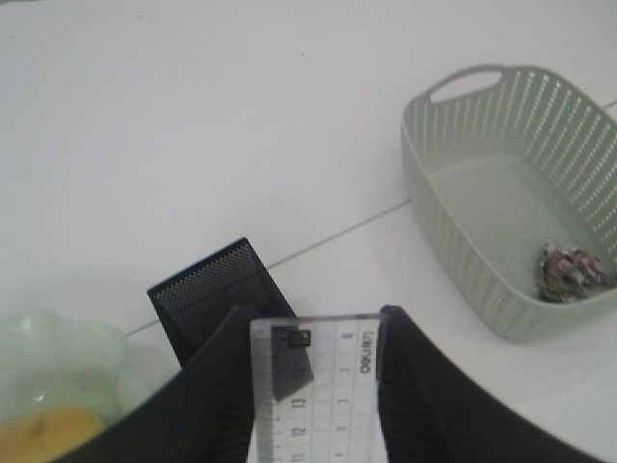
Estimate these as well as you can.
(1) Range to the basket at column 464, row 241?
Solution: Looks like 12.7 inches.
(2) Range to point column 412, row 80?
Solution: Looks like 21.4 inches.
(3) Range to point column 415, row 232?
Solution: Looks like 17.0 inches.
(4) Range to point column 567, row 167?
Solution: Looks like 16.6 inches.
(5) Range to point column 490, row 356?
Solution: Looks like 14.3 inches.
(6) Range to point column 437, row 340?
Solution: Looks like 14.7 inches.
